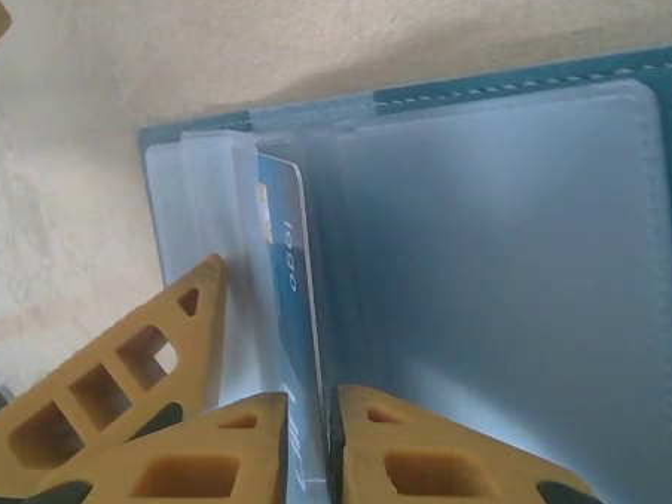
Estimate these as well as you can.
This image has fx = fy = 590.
<question>Which of the wallet @ <537, 253> or the blue credit card @ <278, 177> would come nearer the other if slid rightward in the camera's view?</question>
<answer>the blue credit card</answer>
<question>Measuring x from the photo's centre, increasing to the left, is the wallet @ <537, 253>'s horizontal error negative or positive?</question>
<answer>negative</answer>
<question>If the image were displayed upside down on a monitor, which of the blue credit card @ <278, 177> or the wallet @ <537, 253> would a viewer see further down the screen?</question>
<answer>the blue credit card</answer>
